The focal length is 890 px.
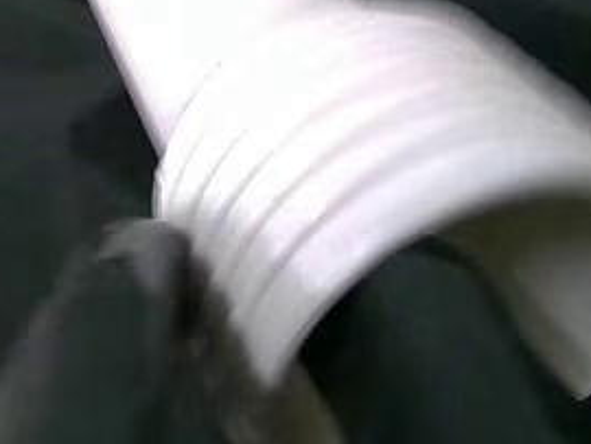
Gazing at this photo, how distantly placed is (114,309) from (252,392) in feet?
0.067

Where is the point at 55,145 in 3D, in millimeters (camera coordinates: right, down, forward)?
(-56, -18, 203)

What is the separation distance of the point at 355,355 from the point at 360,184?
0.049 ft

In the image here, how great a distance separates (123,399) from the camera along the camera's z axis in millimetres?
65

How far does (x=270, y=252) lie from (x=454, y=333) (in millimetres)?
19

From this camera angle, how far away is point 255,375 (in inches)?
3.30

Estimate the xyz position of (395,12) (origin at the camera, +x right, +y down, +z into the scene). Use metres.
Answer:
(0.012, -0.025, 0.107)

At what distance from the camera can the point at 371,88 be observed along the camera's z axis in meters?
0.090

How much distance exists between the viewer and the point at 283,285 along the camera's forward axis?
0.261 ft

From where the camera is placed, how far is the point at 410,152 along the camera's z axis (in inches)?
3.18

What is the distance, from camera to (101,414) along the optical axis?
64mm

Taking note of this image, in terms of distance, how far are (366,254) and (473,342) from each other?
12 mm

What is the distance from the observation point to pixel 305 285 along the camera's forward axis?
78 mm

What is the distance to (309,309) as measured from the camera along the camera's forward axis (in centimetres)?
7.7

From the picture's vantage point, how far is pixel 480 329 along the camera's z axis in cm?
7.1

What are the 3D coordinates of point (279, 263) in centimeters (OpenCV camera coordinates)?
(-0.2, 0.4, 8.1)
